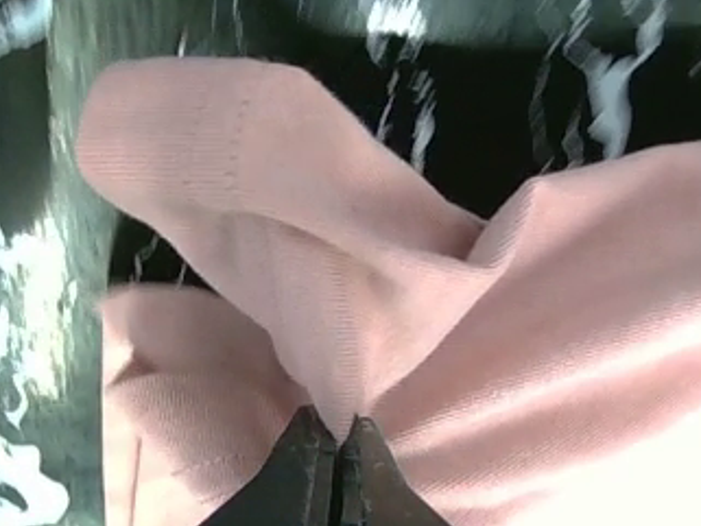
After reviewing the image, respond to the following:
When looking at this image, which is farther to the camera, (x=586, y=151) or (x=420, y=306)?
(x=586, y=151)

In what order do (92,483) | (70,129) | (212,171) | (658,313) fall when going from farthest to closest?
(92,483) > (70,129) > (658,313) > (212,171)

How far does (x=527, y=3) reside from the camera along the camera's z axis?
0.217 m

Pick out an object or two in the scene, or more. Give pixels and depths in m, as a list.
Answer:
- pink shirt [699, 287]: 0.173 m

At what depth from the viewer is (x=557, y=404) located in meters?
0.176

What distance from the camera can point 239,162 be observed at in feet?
0.408

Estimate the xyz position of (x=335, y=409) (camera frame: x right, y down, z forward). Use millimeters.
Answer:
(-2, 23, 130)

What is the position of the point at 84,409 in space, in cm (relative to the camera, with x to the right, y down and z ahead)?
(-7.9, 4.4, 25.0)

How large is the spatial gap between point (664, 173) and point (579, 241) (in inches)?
1.08

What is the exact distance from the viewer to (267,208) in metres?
0.125

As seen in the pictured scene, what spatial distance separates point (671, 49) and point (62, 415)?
0.656 feet

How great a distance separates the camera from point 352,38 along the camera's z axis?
0.215 metres

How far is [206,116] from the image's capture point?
124 millimetres

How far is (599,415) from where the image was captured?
0.180 metres

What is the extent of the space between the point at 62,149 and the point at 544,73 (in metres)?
0.126

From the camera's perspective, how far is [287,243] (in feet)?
0.422

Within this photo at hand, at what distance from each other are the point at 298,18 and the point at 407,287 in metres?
0.100

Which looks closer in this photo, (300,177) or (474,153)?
(300,177)
